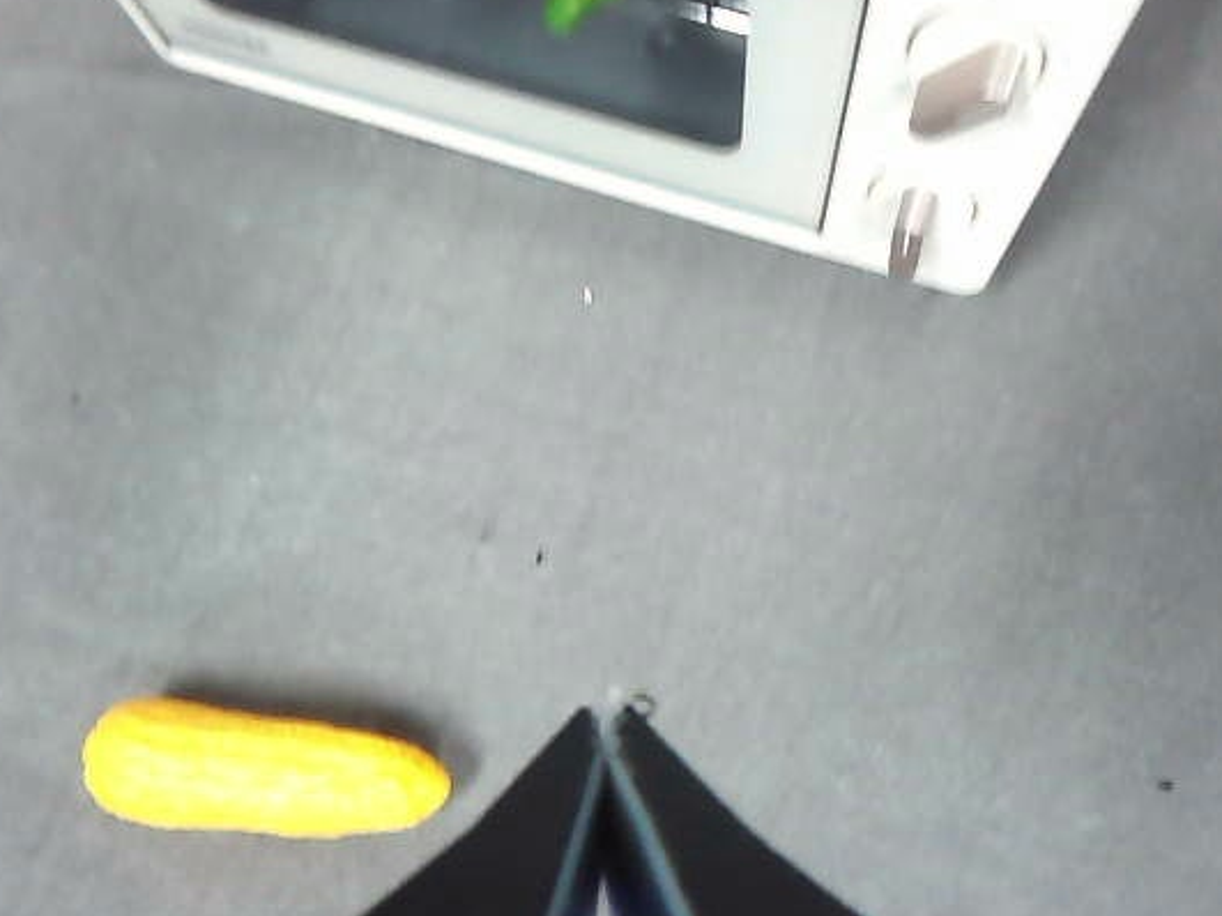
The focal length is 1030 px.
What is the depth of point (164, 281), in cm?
45.9
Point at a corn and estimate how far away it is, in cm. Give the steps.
Position in the image: (265, 767)
Opposite edges: (81, 750), (447, 803)
Span in the image = sqrt((447 - 81)^2 + (803 - 750)^2) = 370 px
True span ≈ 13.4 cm
Depth = focal length * true span / span in the image = 1030 * 13.4 / 370 = 37.3 cm
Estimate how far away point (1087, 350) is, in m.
0.42
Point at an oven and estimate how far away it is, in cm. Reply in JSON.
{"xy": [776, 77], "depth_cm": 32.2}
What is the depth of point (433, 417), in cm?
43.6
